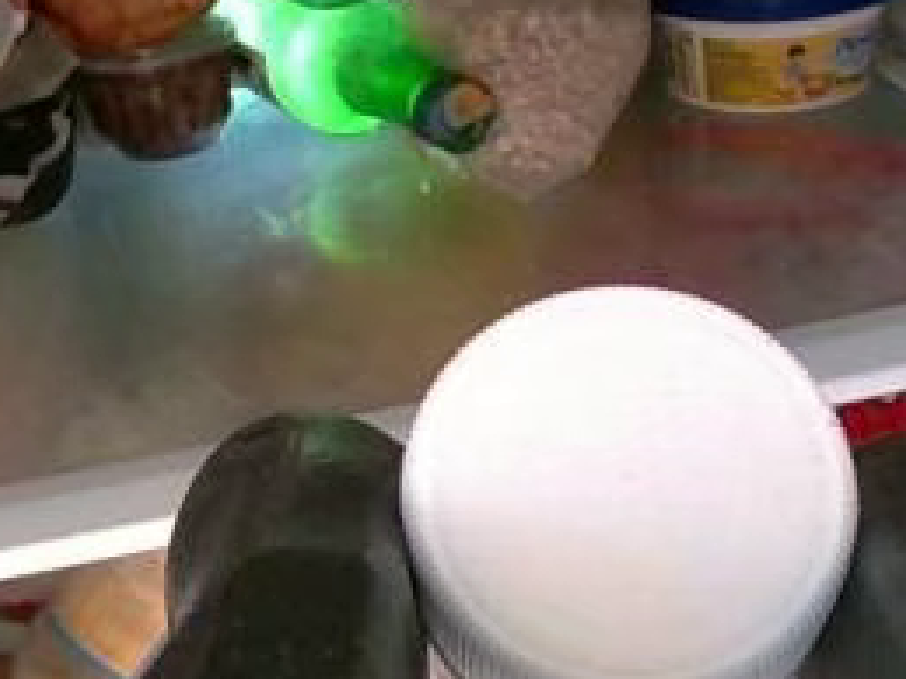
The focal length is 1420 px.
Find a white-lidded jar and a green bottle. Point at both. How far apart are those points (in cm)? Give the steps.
White-lidded jar: at (627, 498), depth ≈ 8.9 cm
Green bottle: at (341, 61), depth ≈ 60.1 cm
Gap across the image ≈ 18.1 cm
Depth gap = 60.1 - 8.9 = 51.2 cm
Distance = √(gap across the image² + depth gap²) = √(18.1² + 51.2²) = 54.3 cm
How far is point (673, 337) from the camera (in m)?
0.093
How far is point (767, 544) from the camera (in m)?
0.088
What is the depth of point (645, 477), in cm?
9.0
